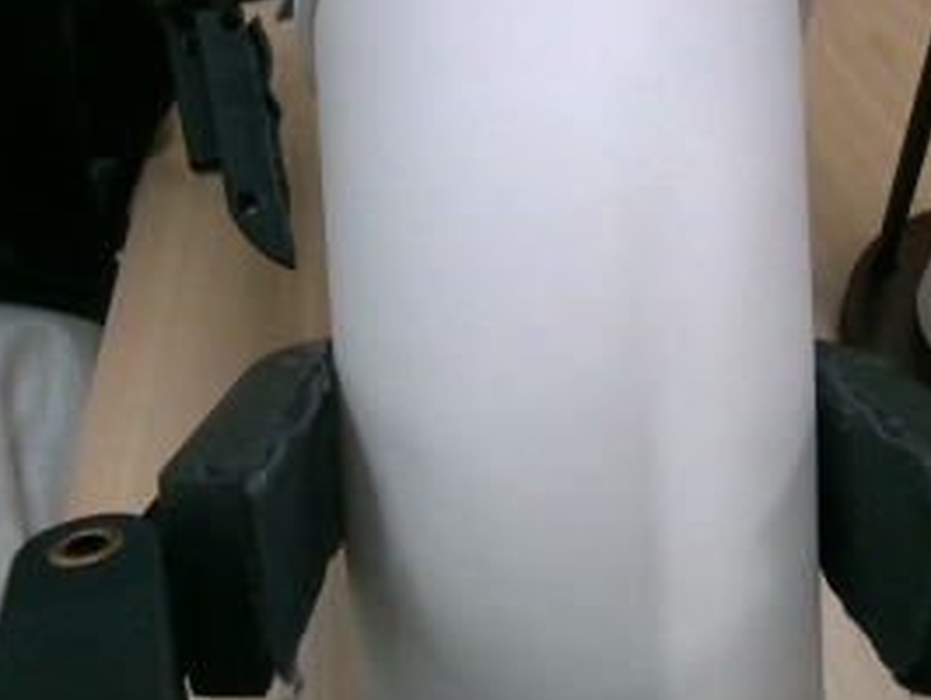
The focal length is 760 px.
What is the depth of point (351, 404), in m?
0.087
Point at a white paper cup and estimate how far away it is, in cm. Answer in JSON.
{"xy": [568, 337], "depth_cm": 7.4}
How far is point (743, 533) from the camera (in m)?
0.078
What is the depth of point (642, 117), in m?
0.074
